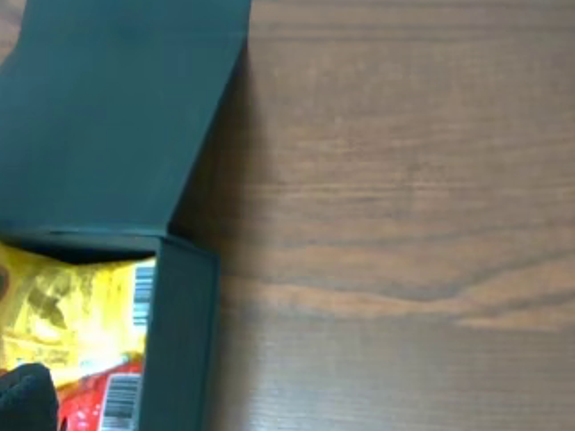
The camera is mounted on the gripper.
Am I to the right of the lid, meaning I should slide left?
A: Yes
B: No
A: Yes
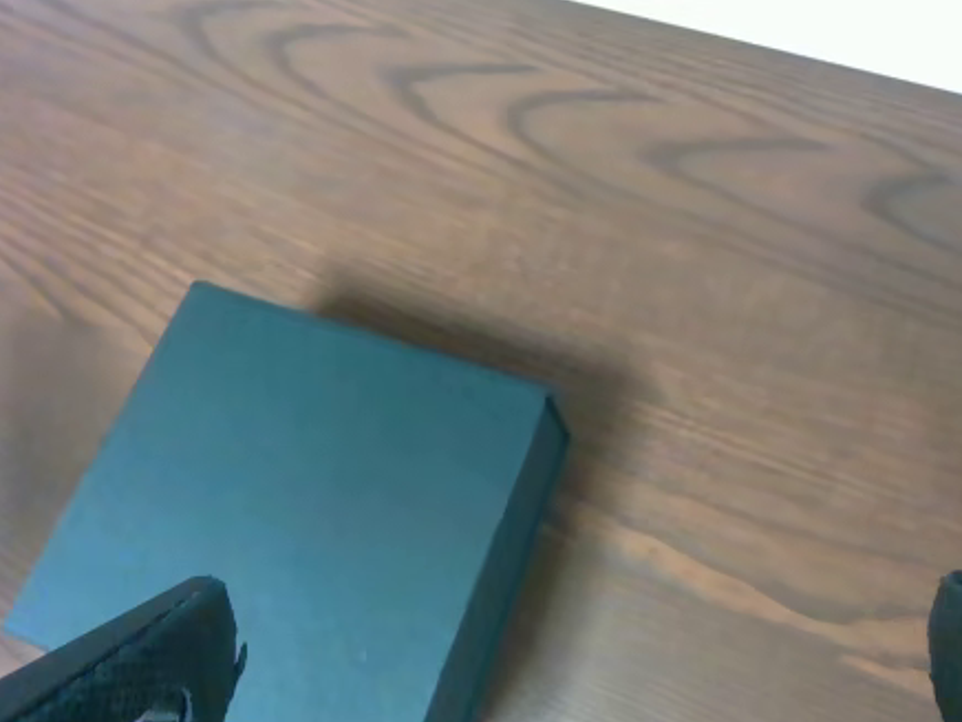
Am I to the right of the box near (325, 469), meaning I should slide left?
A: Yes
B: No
A: Yes
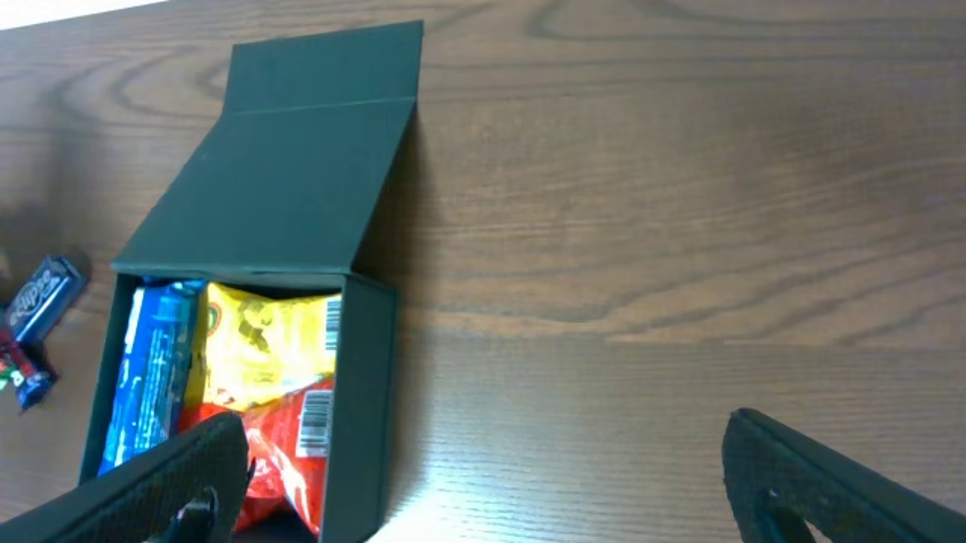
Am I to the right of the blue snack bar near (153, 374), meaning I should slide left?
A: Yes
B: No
A: Yes
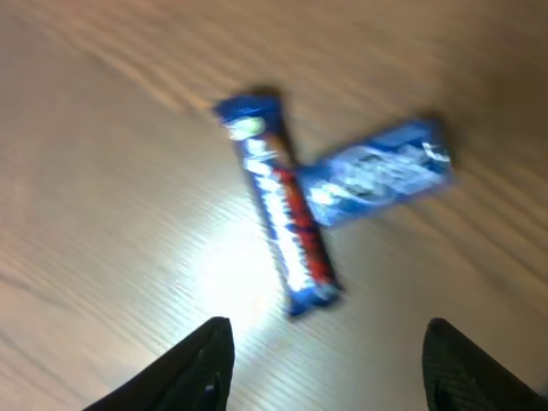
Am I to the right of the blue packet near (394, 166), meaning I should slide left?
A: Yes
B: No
B: No
